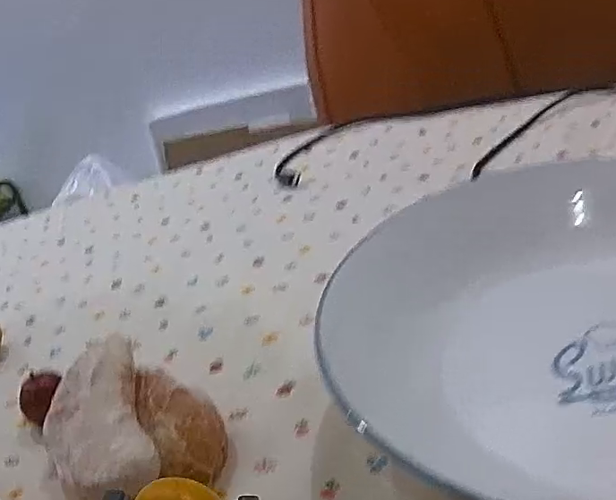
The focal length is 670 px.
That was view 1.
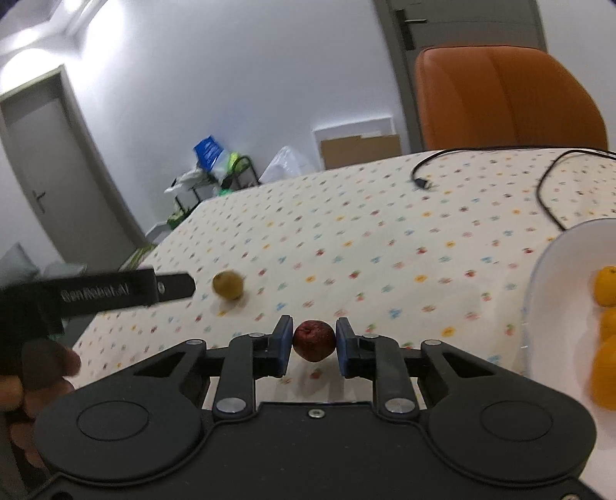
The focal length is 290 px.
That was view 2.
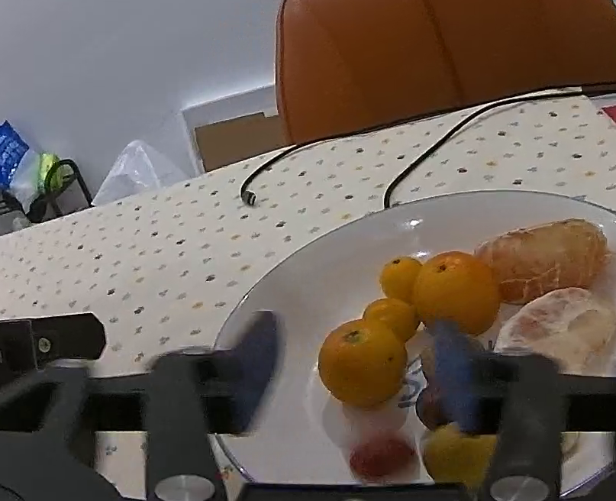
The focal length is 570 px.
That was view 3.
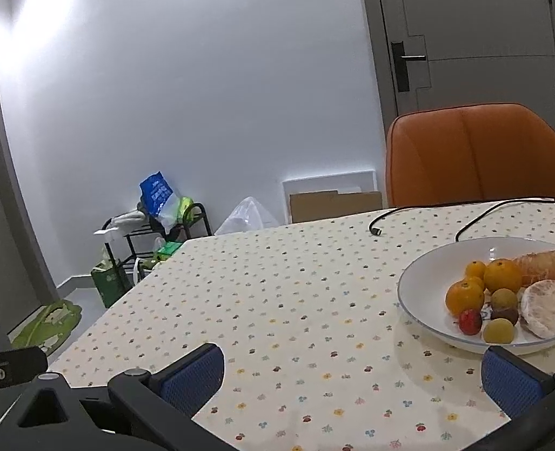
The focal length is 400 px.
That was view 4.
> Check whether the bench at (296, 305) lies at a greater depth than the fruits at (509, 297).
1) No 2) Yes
2
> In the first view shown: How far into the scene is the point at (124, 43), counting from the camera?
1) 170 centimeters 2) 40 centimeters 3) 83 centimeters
1
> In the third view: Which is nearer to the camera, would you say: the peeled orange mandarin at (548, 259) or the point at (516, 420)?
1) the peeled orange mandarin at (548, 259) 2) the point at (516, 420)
2
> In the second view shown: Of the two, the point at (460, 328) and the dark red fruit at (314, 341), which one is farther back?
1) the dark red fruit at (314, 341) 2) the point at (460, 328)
2
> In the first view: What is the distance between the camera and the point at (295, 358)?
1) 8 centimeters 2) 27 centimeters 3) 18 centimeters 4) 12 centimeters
2
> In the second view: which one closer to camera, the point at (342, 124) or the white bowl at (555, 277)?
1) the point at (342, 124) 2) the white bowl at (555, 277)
2
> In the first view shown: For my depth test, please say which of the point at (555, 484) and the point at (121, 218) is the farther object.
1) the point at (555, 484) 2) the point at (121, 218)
2
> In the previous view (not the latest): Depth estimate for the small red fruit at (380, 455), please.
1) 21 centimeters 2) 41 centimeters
1
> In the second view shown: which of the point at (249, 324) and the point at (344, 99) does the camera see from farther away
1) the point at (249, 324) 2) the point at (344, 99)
2
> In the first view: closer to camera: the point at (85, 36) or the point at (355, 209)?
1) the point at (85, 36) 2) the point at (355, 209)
2
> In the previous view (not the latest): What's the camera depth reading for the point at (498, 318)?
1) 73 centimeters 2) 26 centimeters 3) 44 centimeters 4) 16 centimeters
2
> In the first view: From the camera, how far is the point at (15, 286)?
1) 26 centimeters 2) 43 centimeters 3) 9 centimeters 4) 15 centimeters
2
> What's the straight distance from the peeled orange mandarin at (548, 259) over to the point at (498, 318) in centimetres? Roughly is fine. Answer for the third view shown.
4 centimeters
